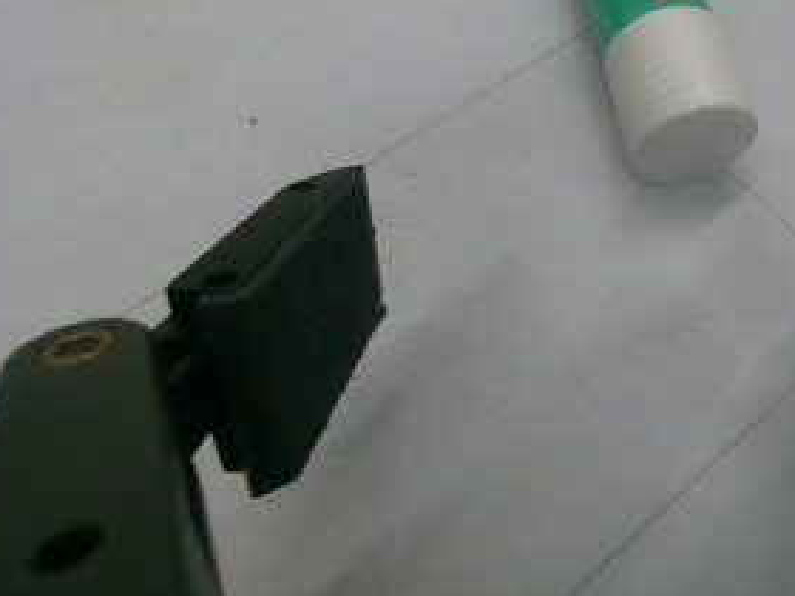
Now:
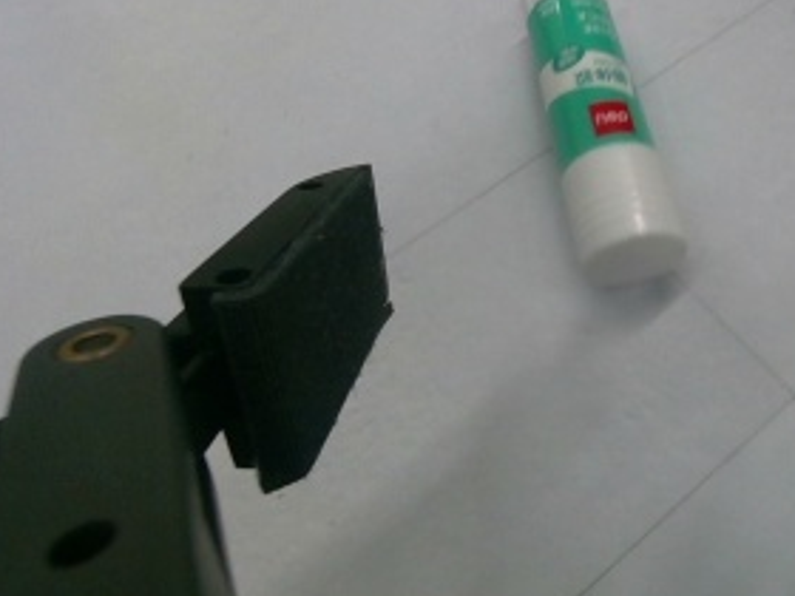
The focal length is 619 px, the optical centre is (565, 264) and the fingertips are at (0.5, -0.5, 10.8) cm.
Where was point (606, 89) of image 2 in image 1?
out of view
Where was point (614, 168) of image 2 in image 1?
[672, 34]
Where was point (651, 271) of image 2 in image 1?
[713, 156]
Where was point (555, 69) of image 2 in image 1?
out of view
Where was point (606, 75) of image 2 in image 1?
out of view
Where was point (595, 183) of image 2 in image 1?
[649, 51]
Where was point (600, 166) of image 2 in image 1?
[655, 32]
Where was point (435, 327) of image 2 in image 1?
[451, 227]
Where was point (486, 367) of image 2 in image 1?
[513, 272]
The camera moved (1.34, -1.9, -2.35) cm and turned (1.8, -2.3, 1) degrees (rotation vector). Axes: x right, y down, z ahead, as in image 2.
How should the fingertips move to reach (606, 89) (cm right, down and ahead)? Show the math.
Match in image 1: out of view, so can't triangulate
Depth by eye ≈ 15.2 cm
Right of the camera = (x - centre x) · depth / focal length = (606 - 565) · 15.2 / 619 = 1.0 cm
Down from the camera = (y - centre y) · depth / focal length = (89 - 264) · 15.2 / 619 = -4.3 cm
Offset = (right, down, depth) - fingertips = (1.0, -4.3, 15.2) - (0.5, -0.5, 10.8) = (0.5, -3.8, 4.4) cm
Is that point where the fingertips would close? no
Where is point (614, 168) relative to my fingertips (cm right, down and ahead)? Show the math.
Match in image 1: (672, 34)
Lens distortion: small
With the camera's turn undone = (672, 34) rotated by (-1.8, 2.3, -1) degrees = (693, 52)
Parallax in y = 52 - 168 = -116 px
Pixels from centre = 52 - 264 = -212 px
Depth = (focal length · move down - pixels from centre · move ahead) / parallax = (619 · (-1.9) - (-212) · (-2.35)) / (-116) = (-1176.1 - 498.2) / (-116) = -1674.3 / (-116) = 14.4 cm
Right of the camera = (x - centre x) · depth / focal length = (614 - 565) · 14.4 / 619 = 1.1 cm
Down from the camera = (y - centre y) · depth / focal length = (168 - 264) · 14.4 / 619 = -2.2 cm
Offset = (right, down, depth) - fingertips = (1.1, -2.2, 14.4) - (0.5, -0.5, 10.8) = (0.6, -1.7, 3.6) cm
Is that point where the fingertips would close? no
